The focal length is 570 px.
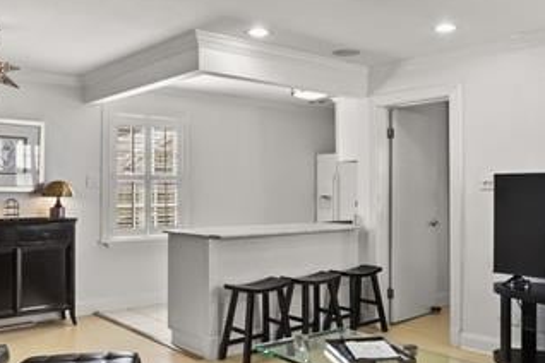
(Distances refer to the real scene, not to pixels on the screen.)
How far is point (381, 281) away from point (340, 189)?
3.55 feet

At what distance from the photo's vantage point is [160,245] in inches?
252

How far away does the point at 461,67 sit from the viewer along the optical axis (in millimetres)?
4625

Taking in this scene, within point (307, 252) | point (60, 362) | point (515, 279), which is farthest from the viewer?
point (307, 252)

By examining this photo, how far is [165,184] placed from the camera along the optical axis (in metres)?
6.47

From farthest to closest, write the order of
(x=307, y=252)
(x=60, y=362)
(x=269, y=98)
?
(x=269, y=98), (x=307, y=252), (x=60, y=362)

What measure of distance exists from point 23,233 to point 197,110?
242cm

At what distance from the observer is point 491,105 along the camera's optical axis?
4.43 metres

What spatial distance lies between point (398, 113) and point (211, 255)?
7.58 ft

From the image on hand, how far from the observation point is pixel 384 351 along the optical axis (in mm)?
2715

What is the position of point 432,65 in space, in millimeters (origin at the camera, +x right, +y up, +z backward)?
(1357, 969, -4842)

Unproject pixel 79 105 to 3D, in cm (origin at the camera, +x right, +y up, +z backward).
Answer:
(-196, 77, -596)

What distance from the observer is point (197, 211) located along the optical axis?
21.9ft

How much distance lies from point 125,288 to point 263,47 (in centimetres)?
314

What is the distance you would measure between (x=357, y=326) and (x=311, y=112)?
3417mm

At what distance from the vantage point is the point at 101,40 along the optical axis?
4.50 m

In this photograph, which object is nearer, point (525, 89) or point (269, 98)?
point (525, 89)

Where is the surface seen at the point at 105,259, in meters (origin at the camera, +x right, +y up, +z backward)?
(-1.76, -0.83, -6.04)

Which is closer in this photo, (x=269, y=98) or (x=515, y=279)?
(x=515, y=279)

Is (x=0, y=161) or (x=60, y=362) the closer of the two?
(x=60, y=362)

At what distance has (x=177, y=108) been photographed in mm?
6543

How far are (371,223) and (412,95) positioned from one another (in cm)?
124

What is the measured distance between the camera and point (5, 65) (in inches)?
169
